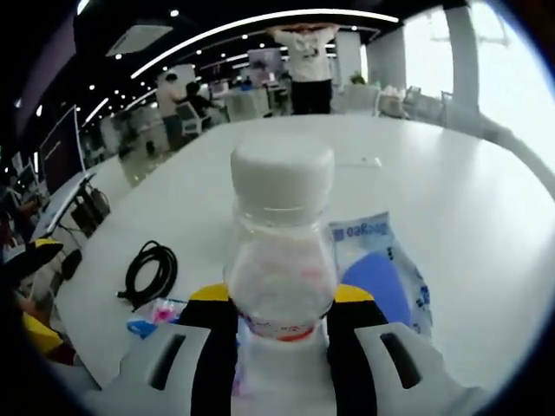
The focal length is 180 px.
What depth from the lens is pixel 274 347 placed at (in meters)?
0.138

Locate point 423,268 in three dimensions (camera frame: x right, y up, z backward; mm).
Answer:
(182, -81, -173)

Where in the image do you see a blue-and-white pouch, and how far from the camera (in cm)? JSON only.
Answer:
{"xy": [382, 278], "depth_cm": 17.0}

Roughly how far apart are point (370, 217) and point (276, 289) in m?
0.193

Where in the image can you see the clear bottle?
(282, 261)

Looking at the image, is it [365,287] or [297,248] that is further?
[365,287]

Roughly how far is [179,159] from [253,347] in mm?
669

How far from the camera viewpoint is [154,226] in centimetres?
30.9

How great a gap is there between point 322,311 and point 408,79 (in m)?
4.483

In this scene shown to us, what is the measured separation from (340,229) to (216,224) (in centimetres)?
19.6

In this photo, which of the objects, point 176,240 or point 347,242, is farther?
point 176,240

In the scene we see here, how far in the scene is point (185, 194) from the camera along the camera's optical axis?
389mm

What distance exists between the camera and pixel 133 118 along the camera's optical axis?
2.963 meters

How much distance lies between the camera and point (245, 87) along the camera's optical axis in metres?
2.626

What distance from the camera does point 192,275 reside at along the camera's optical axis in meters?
0.216

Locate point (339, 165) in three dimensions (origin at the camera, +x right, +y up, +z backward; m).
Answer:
(0.135, 0.091, -0.404)

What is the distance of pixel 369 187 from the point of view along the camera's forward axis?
32.0 centimetres

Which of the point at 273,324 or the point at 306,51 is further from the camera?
the point at 306,51

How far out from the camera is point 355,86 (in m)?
1.522
